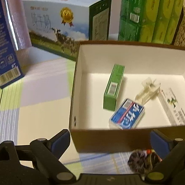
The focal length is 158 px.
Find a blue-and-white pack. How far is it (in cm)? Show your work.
Position in the image: (127, 116)
Endpoints: (116, 110), (137, 123)
Apparent size = √((137 − 116)² + (123 − 110)²) = 25 px
Actual size ≈ 5.6 cm
Depth = focal length × actual size / apparent size = 158 × 5.6 / 25 = 35.4 cm
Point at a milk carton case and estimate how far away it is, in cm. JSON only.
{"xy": [67, 24], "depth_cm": 39.1}
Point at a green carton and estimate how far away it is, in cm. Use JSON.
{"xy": [114, 87], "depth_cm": 36.4}
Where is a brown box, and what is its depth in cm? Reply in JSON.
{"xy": [131, 139], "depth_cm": 26.3}
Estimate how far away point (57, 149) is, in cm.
10.5
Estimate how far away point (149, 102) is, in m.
0.414
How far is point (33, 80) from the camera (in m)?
0.431
